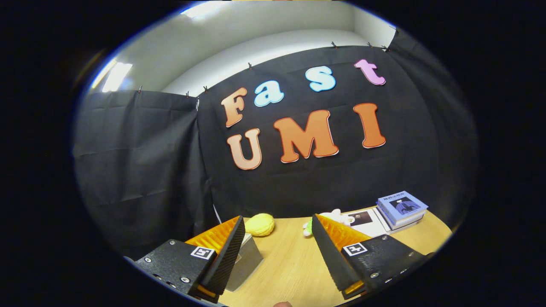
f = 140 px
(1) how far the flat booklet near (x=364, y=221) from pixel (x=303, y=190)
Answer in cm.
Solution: I'd say 46.0 centimeters.
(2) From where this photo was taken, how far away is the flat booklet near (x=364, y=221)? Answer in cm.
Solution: Somewhere near 45.6 centimeters.
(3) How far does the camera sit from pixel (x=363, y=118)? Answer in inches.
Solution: Maybe 27.4 inches.
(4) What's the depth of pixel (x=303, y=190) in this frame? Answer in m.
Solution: 0.858 meters, roughly.
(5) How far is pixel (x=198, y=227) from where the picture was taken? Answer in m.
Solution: It's about 0.877 meters away.
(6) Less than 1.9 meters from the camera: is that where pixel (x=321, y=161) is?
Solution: Yes.
